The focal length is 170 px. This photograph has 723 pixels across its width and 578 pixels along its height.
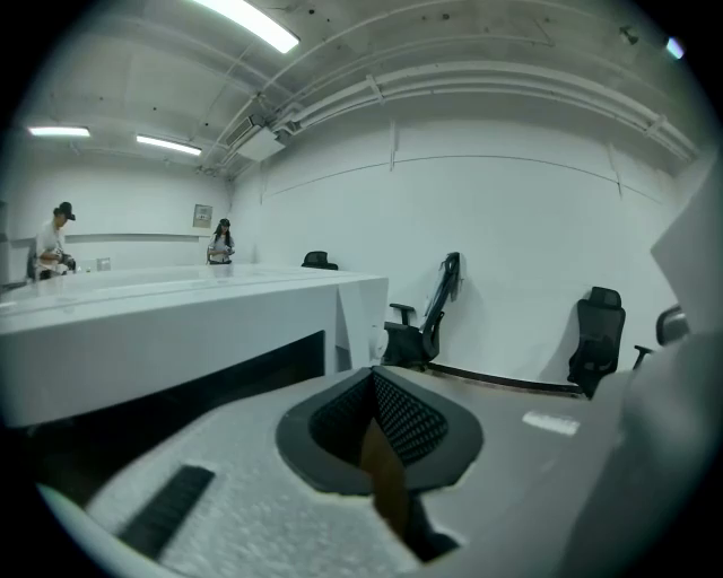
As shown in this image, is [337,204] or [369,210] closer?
[369,210]

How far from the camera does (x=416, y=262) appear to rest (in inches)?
64.07

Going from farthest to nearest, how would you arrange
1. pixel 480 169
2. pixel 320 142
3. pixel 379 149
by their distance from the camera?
pixel 320 142, pixel 379 149, pixel 480 169

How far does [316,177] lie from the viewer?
7.082ft

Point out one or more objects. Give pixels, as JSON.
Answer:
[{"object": "white table", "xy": [171, 327]}]

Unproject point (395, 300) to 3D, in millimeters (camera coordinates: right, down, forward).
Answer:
(322, 139, 1763)

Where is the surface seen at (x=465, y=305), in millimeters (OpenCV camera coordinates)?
(924, 164, 1432)

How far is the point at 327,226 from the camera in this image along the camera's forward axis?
6.951ft

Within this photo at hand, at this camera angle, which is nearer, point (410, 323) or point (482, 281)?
point (482, 281)

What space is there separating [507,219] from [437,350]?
128.5 cm

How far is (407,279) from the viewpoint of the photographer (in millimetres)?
1687

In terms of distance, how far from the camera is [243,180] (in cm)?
329.4

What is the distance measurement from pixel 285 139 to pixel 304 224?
154.3 centimetres

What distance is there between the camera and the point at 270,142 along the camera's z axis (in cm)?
203.9

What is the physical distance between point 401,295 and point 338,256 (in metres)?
0.91

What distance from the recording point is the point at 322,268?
190.8 centimetres

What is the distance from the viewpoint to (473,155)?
1.23 m

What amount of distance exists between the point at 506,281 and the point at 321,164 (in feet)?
8.80
